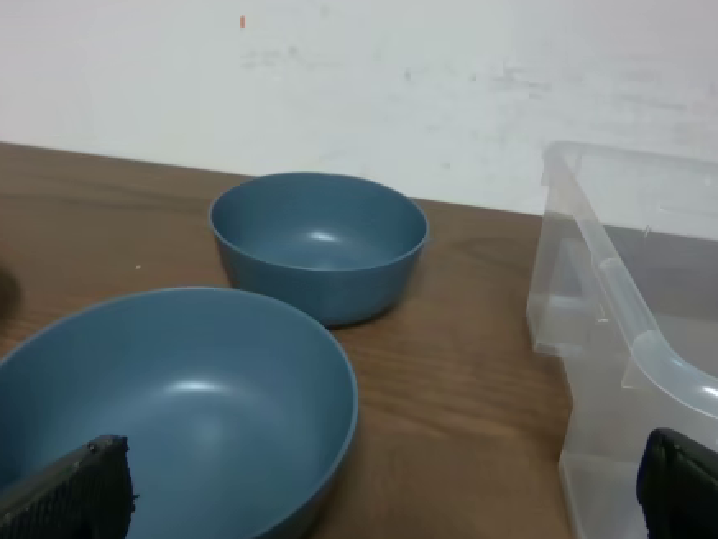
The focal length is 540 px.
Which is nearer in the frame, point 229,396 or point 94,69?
point 229,396

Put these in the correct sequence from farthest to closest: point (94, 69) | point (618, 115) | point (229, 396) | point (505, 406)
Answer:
1. point (94, 69)
2. point (618, 115)
3. point (505, 406)
4. point (229, 396)

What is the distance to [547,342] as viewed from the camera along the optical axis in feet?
1.253

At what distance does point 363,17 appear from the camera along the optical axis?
517 millimetres

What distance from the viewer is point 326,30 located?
1.732ft

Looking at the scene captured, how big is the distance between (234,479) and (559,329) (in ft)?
0.752

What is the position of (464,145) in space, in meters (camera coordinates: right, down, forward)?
(0.113, -0.133, 0.570)

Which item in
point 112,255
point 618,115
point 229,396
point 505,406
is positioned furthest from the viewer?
point 618,115

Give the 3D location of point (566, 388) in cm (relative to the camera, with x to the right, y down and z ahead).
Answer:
(14.1, 8.1, 35.8)

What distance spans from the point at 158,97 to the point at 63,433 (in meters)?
0.421

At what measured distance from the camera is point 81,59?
575 mm

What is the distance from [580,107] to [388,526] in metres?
0.452

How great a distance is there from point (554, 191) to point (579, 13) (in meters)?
0.260

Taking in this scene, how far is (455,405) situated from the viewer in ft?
1.107

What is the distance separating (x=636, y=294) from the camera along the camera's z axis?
21.7 centimetres

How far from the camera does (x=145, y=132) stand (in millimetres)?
609

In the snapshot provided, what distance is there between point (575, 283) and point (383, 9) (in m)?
0.347

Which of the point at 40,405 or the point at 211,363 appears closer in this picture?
the point at 40,405

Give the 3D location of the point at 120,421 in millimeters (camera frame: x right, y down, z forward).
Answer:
(-128, 82, 290)

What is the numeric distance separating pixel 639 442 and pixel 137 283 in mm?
361

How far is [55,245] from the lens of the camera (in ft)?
1.498

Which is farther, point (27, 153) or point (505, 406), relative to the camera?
point (27, 153)

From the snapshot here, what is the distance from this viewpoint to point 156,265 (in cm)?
44.3
